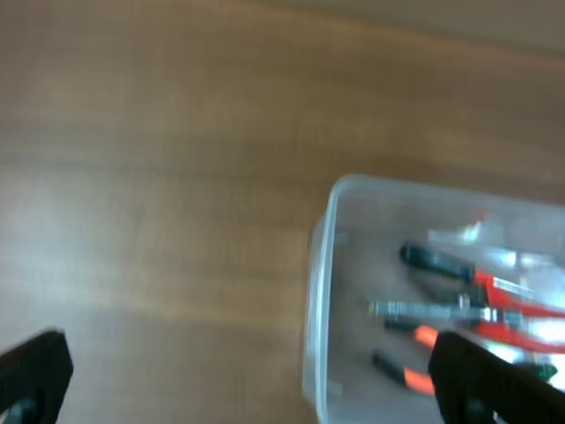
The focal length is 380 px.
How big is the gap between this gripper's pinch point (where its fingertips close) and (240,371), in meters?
0.265

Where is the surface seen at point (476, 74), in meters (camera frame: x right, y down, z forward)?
(0.235, -0.168, 0.484)

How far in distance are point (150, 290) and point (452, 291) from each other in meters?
0.291

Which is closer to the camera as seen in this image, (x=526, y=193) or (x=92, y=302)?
(x=92, y=302)

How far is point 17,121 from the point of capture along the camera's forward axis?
373 millimetres

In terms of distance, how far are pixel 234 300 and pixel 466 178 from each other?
286 millimetres

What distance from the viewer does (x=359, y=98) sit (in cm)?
44.7

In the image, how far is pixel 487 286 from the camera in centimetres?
39.2

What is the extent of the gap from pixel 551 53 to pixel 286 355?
504 mm

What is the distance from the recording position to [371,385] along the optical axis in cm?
35.1

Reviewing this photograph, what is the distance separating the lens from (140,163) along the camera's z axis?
380 millimetres

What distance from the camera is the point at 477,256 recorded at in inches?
16.00

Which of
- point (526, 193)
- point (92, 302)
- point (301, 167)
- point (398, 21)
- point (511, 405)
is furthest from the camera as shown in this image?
point (398, 21)

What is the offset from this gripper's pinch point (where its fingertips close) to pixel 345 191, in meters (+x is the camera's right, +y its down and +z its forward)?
(0.056, -0.050, 0.206)

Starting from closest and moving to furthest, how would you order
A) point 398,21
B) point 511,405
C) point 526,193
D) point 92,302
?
point 511,405 < point 92,302 < point 526,193 < point 398,21

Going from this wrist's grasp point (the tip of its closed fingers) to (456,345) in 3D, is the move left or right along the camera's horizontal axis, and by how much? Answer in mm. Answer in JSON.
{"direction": "right", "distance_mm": 47}

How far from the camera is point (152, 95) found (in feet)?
1.334

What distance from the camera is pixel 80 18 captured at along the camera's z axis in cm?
42.4

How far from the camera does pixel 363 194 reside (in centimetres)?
31.4

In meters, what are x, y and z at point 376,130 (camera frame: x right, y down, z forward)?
(0.103, -0.091, 0.437)

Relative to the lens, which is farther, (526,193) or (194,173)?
(526,193)

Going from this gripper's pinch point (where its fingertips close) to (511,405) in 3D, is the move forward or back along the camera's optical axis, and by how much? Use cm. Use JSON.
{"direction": "back", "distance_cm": 2.5}

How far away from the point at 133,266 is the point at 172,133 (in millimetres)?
145

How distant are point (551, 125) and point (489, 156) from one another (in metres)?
0.099

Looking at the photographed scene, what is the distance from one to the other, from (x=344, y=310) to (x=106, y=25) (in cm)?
41.0

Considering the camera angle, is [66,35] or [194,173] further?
[66,35]

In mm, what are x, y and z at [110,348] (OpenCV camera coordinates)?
(-152, 120, 323)
